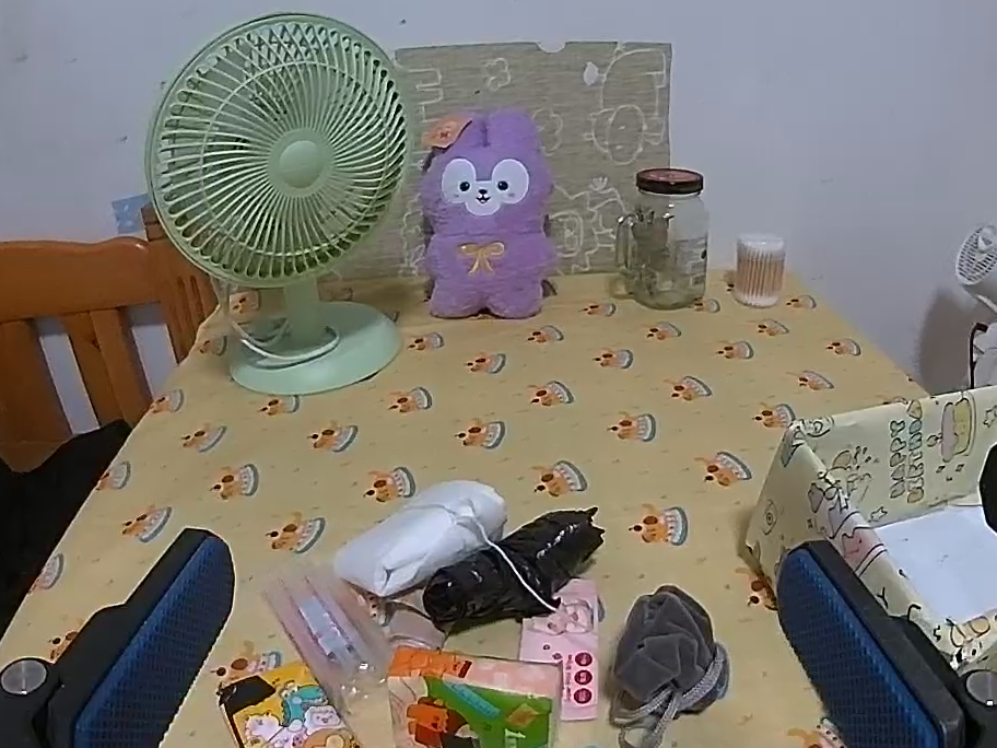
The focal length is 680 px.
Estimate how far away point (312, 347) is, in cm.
61.4
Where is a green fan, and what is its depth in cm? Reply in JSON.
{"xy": [278, 140], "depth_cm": 44.7}
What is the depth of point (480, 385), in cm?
58.4
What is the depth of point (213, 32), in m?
0.654
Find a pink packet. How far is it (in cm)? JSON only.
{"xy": [563, 639], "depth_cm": 32.0}
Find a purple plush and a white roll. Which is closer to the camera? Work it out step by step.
Purple plush: pixel (484, 189), depth ≈ 67.8 cm
White roll: pixel (442, 525), depth ≈ 34.8 cm
Depths: 34.8 < 67.8
Answer: white roll
